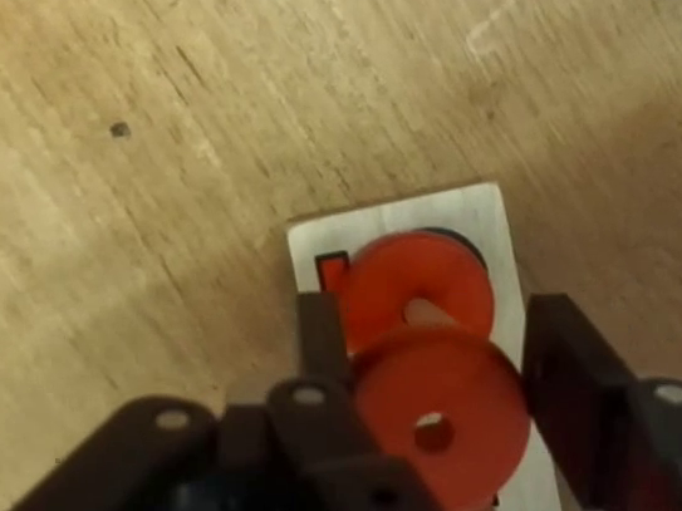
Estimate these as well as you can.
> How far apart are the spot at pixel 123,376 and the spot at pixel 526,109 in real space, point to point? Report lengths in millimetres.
approximately 124 millimeters
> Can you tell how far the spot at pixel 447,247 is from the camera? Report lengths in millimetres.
approximately 221 millimeters
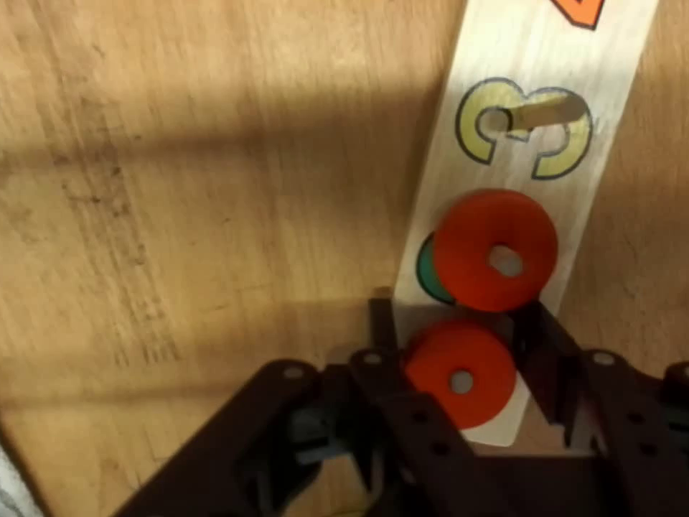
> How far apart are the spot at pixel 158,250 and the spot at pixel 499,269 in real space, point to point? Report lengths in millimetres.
approximately 109 millimeters
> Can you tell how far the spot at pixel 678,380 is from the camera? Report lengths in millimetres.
approximately 113 millimeters
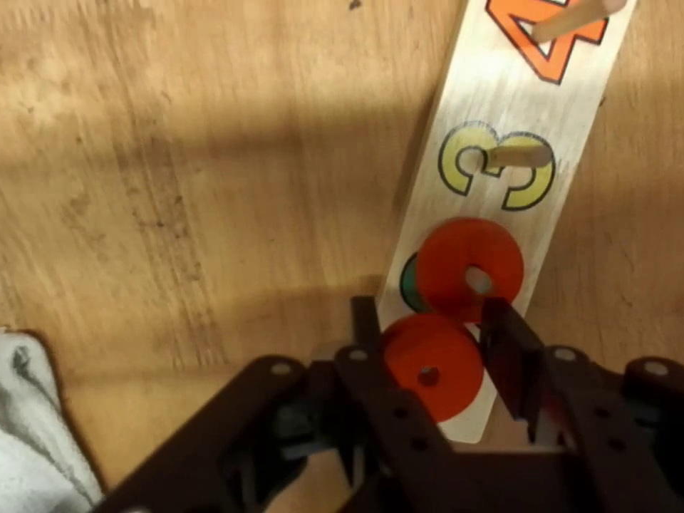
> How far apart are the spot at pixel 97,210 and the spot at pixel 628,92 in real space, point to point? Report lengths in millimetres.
approximately 196 millimeters
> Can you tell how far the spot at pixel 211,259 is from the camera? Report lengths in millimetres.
approximately 195 millimeters
